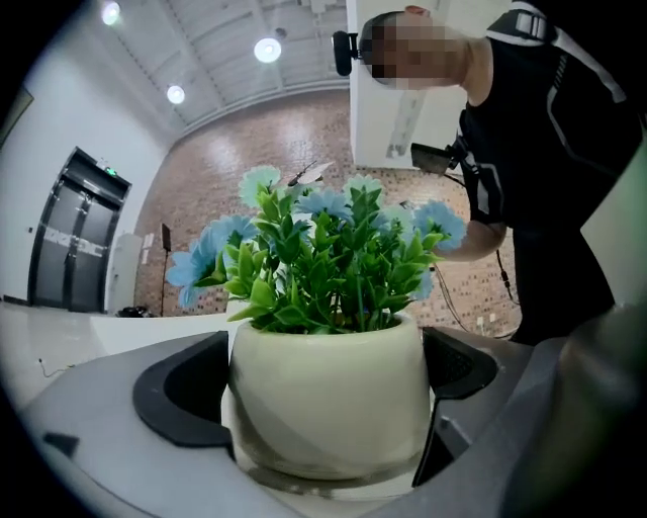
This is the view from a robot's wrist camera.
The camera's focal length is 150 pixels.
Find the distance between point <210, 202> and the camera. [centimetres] 204 cm.
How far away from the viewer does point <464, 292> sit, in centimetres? 138 cm.
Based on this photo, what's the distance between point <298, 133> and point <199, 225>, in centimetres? 225 cm.
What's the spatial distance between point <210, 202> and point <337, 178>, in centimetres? 201 cm.
